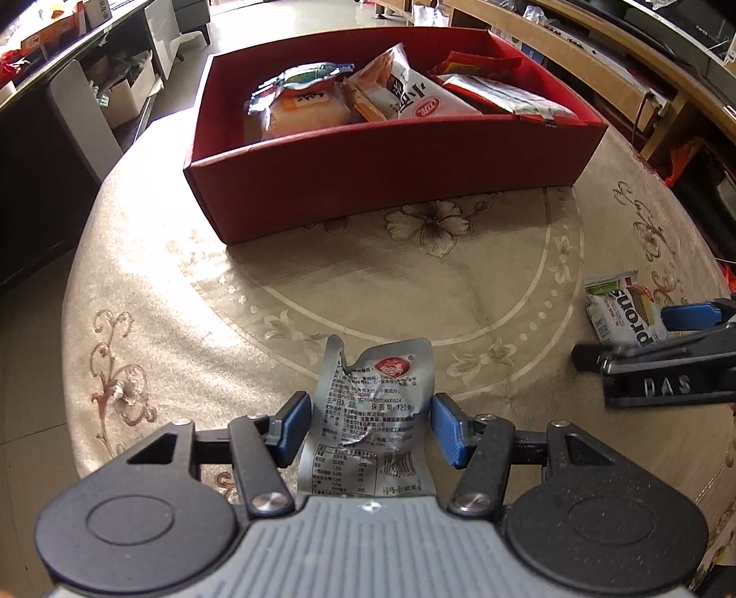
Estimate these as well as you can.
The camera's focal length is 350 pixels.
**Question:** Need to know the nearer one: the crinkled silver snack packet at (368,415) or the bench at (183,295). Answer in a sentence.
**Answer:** That's the crinkled silver snack packet.

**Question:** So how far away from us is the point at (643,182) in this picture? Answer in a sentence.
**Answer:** That's 256 mm.

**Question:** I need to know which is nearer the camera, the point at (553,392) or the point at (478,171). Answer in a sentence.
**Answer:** The point at (553,392) is closer.

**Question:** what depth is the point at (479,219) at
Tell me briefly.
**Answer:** Roughly 218 mm.

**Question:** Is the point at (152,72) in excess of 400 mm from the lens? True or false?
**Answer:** True.

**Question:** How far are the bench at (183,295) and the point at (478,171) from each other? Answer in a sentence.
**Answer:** I'd say 201 mm.

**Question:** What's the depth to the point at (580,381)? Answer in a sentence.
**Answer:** I'd estimate 168 mm.

